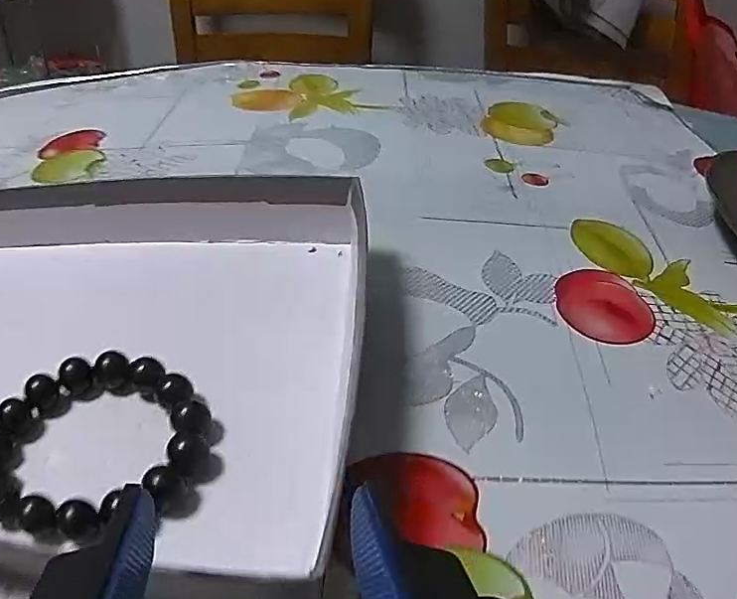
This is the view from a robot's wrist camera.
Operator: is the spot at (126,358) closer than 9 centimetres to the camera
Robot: No.
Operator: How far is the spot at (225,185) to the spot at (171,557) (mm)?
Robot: Best guess: 177 millimetres.
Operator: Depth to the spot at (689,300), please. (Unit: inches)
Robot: The camera is 11.2 inches from the spot at (689,300).
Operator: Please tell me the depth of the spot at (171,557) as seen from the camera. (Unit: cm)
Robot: Maybe 16.7 centimetres.
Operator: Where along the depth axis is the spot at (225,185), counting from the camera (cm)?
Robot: The spot at (225,185) sits about 28.3 centimetres away.
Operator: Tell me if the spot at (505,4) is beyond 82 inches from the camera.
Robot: No.
